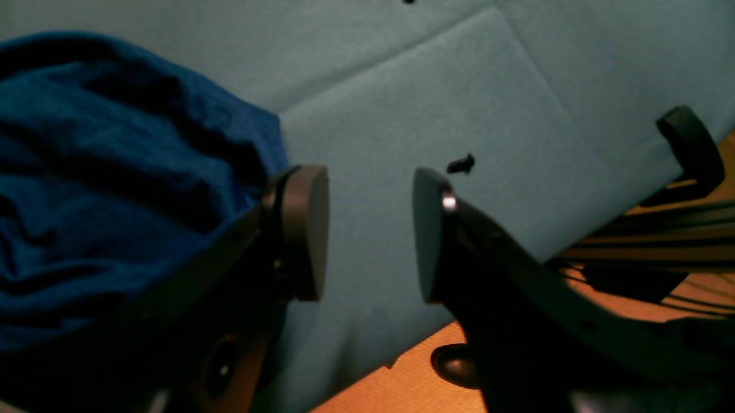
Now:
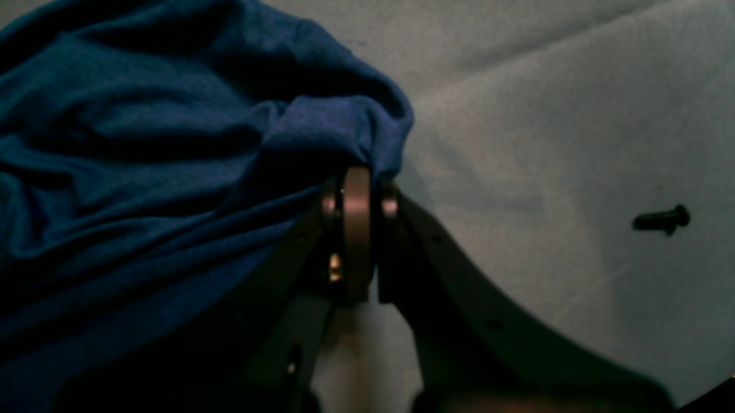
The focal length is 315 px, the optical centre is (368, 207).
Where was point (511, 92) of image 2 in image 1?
[360, 95]
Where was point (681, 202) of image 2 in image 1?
[469, 151]
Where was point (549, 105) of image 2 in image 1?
[385, 102]
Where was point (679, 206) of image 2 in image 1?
[468, 154]
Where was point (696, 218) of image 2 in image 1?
[479, 160]
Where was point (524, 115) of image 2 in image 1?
[370, 109]
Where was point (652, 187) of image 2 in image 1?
[453, 146]
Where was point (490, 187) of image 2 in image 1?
[356, 158]
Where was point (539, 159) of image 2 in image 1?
[384, 136]
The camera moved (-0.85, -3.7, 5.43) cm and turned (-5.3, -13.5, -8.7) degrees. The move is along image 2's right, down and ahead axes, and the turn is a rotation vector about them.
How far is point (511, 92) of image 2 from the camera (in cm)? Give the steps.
Match in image 1: (360, 95)
Lens distortion: small
With the camera's turn undone = (360, 95) rotated by (5.3, 13.5, 8.7) degrees = (457, 63)
Shift in x = 457 - 511 = -54 px
Pixels from centre = 457 - 368 = 89 px
Depth = (focal length * move right - pixels from centre * move ahead) / shift = (315 * (-0.85) - 89 * 5.43) / (-54) = (-267.75 - 483.27) / (-54) = -751.02 / (-54) = 13.9 cm
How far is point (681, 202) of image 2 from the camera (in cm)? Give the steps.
Match in image 1: (469, 151)
Lens distortion: small
With the camera's turn undone = (469, 151) rotated by (5.3, 13.5, 8.7) degrees = (574, 136)
Shift in x = 574 - 681 = -107 px
Pixels from centre = 574 - 368 = 206 px
Depth = (focal length * move right - pixels from centre * move ahead) / shift = (315 * (-0.85) - 206 * 5.43) / (-107) = (-267.75 - 1118.58) / (-107) = -1386.33 / (-107) = 13.0 cm
